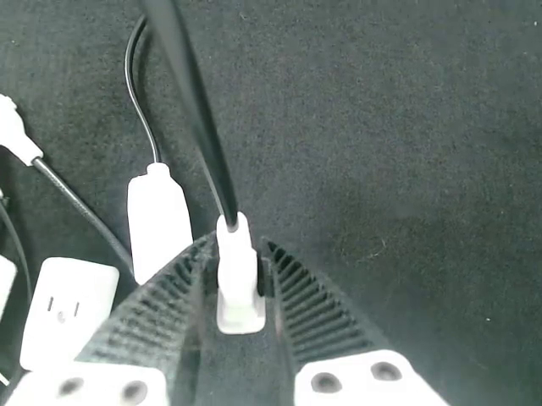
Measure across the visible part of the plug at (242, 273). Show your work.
True size ~ 1.2 cm
Endpoints: (218, 273), (257, 273)
Apparent size = 257 - 218 = 39 px
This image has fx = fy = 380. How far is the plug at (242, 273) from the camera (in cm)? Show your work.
Distance from the camera = focal length * true size / apparent size = 380 * 1.2 / 39 = 11.7 cm
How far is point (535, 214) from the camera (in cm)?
17.8
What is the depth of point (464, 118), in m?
0.189
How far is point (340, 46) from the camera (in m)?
0.201
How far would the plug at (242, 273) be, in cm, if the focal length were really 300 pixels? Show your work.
Distance from the camera = focal length * true size / apparent size = 300 * 1.2 / 39 = 9.2 cm
